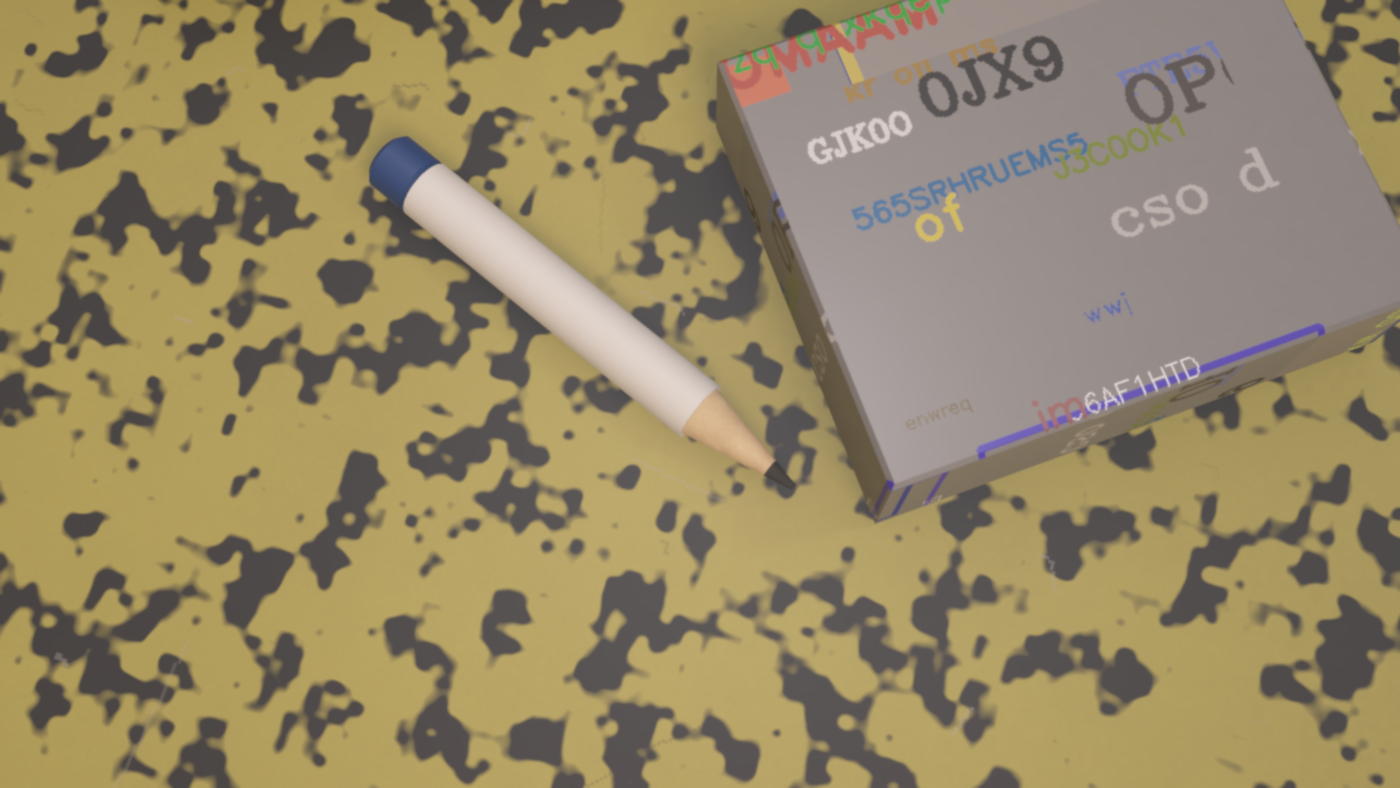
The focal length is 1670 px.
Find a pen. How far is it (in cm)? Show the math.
Location: (566, 303)
Opposite edges: (379, 150), (792, 486)
Size in the image = √((792 - 379)² + (486 - 150)²) = 532 px
Physical size ≈ 8.8 cm
Depth = focal length × physical size / size in the image = 1670 × 8.8 / 532 = 27.6 cm
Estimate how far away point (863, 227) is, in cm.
25.4
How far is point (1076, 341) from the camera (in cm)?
24.9
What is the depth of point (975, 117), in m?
0.259
